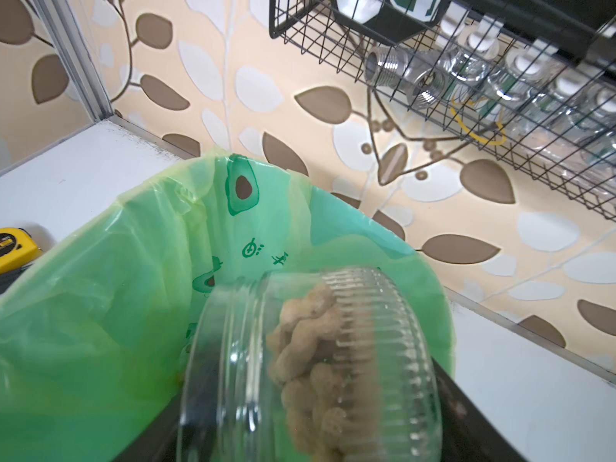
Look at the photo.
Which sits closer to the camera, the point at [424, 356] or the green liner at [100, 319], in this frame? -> point at [424, 356]
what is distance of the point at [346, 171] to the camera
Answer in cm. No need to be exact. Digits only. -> 43
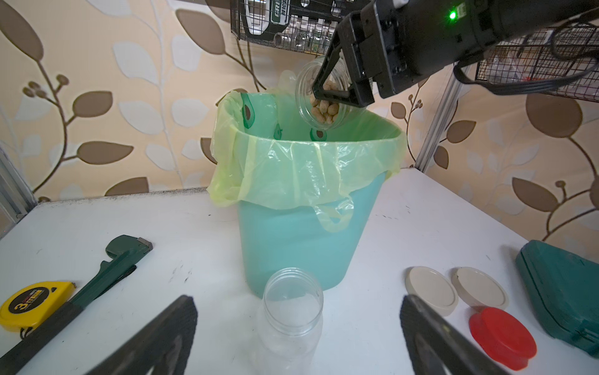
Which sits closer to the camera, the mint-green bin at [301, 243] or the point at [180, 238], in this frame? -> mint-green bin at [301, 243]
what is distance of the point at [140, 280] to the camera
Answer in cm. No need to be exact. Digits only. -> 34
